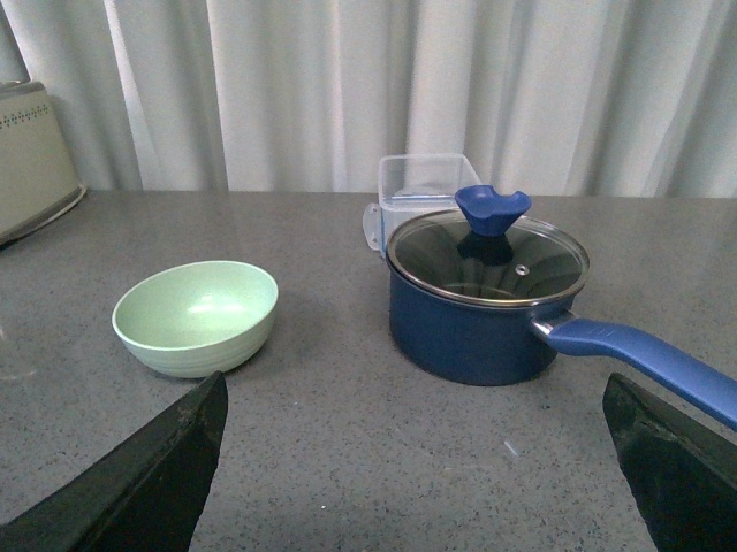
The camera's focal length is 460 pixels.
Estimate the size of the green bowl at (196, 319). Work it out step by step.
Real size ≈ 12.6 cm
Opposite edges: (112, 319), (273, 319)
Apparent size = 273 - 112 = 161 px
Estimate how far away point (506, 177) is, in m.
0.76
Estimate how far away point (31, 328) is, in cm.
44.3
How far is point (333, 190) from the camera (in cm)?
78.4
